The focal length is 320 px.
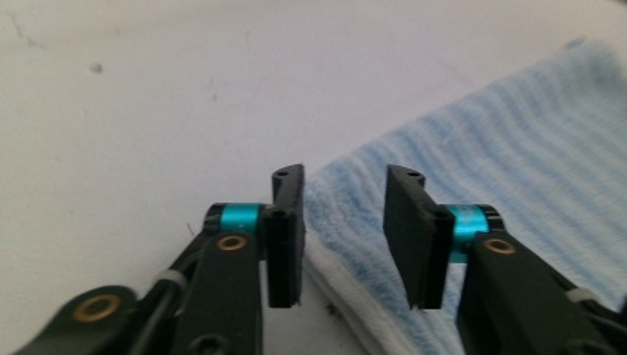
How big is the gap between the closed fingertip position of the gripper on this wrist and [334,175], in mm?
9

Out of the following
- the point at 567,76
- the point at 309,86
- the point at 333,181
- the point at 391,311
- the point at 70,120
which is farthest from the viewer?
the point at 567,76

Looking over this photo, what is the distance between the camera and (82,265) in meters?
0.103

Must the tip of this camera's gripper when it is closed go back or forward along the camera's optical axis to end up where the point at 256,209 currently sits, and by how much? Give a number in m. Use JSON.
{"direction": "back", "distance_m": 0.033}

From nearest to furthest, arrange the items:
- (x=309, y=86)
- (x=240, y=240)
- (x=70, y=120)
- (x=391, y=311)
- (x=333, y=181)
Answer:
(x=240, y=240) < (x=391, y=311) < (x=333, y=181) < (x=70, y=120) < (x=309, y=86)

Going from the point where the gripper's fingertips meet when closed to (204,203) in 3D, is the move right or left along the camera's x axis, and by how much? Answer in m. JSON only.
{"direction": "left", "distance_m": 0.052}

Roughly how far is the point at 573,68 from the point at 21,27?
318 mm

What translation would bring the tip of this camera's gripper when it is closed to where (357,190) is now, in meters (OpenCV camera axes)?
(0.006, -0.003, 0.004)

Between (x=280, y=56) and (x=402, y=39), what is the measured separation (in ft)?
0.310

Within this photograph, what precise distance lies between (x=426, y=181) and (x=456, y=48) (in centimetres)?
14.0

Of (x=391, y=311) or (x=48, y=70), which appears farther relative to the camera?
(x=48, y=70)

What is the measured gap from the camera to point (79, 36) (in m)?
0.168

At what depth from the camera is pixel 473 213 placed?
77 mm

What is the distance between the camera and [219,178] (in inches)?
5.17

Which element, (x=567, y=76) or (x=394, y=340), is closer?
(x=394, y=340)

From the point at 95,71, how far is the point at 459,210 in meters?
0.172

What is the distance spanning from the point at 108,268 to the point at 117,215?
0.020m

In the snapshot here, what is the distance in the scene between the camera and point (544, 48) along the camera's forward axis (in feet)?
0.848

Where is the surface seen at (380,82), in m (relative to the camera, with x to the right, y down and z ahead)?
(0.040, -0.056, 0.190)

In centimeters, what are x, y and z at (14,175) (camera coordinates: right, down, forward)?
(-11.0, -0.1, 11.7)

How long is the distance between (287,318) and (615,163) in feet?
0.664

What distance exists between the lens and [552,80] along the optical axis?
196 millimetres

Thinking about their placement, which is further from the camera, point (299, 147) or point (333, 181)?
point (299, 147)

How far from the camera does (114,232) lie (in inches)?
4.36

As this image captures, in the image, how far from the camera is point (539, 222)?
139mm

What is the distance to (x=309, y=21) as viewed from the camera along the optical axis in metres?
0.218

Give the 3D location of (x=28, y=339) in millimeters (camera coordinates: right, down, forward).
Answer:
(-80, 45, 90)
